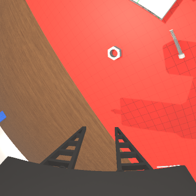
Please report the distance between the lens and the nut @ (111, 54). Roughly is fine. 0.17m
Please report the distance between the lens and the bolt @ (177, 45). Roughly is fine. 0.12m
Please report the distance between the lens and the spot at pixel (47, 108). Roughly is fine. 1.45m
Please report the distance between the lens and the spot at pixel (149, 16). Roughly is fine. 0.13m
Please report the distance between the lens and the spot at pixel (139, 150). Roughly is fine. 0.23m
Please report the distance between the lens and the spot at pixel (148, 110). Roughly is fine. 0.18m
The spot at pixel (73, 103) is how far from the camera? Roughly is fine. 1.22m
